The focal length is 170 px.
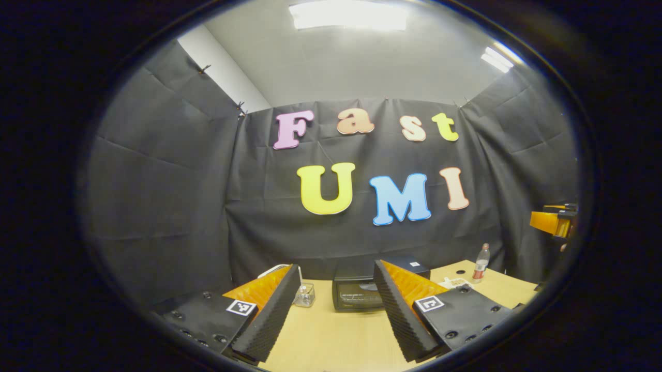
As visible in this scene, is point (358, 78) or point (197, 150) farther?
point (358, 78)

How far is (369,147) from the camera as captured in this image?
1074mm

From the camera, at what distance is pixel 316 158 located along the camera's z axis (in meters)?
1.082

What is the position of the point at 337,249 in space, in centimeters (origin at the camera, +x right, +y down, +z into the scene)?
(3.6, 40.4, 89.1)

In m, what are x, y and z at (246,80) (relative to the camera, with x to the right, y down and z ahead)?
(-1.391, -2.000, 1.893)

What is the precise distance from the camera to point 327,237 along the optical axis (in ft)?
3.004

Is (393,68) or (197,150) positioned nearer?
(197,150)

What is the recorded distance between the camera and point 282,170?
107.2cm

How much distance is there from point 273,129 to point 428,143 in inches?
47.78

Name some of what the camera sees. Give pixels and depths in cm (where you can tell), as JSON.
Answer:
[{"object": "wooden table", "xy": [331, 341]}, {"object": "black electric oven", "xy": [357, 295], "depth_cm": 48.6}, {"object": "plastic bottle", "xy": [481, 263]}, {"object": "small glass jar", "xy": [305, 295]}]

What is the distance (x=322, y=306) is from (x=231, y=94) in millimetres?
2669

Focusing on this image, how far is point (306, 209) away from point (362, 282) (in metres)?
0.593

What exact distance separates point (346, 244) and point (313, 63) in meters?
2.727

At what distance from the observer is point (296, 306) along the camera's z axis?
0.541 metres

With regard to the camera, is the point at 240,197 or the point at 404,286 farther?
the point at 240,197

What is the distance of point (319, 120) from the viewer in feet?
3.965

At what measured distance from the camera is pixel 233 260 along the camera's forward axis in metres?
0.914

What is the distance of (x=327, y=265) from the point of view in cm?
87.4
